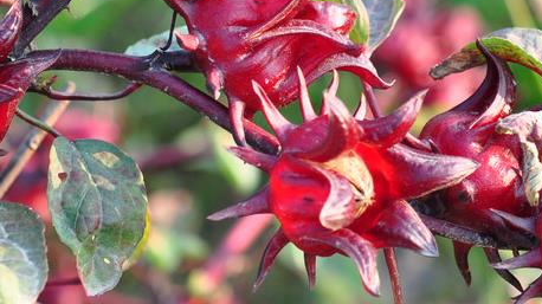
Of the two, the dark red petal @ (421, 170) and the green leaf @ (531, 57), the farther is the green leaf.
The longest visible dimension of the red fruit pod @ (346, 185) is 5 centimetres.
